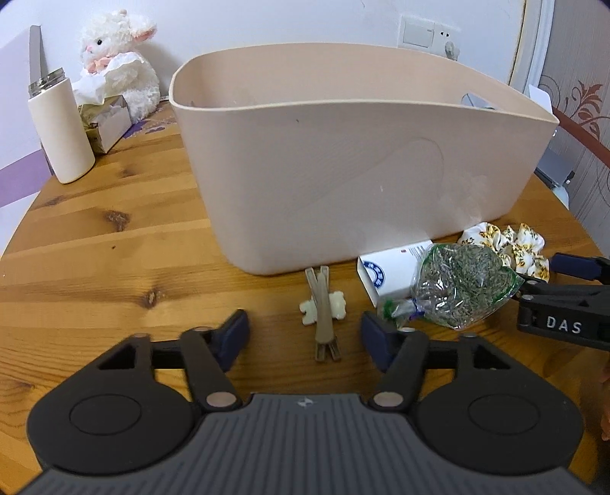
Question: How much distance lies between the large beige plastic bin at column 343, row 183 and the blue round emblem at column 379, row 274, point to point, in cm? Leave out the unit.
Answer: 6.8

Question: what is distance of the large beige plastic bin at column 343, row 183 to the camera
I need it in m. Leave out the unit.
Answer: 0.130

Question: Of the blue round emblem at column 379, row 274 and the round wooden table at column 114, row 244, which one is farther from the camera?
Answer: round wooden table

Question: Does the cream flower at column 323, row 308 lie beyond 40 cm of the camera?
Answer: no

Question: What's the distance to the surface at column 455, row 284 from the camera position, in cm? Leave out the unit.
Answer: 14.7

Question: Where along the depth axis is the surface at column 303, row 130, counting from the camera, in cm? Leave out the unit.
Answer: 10.2

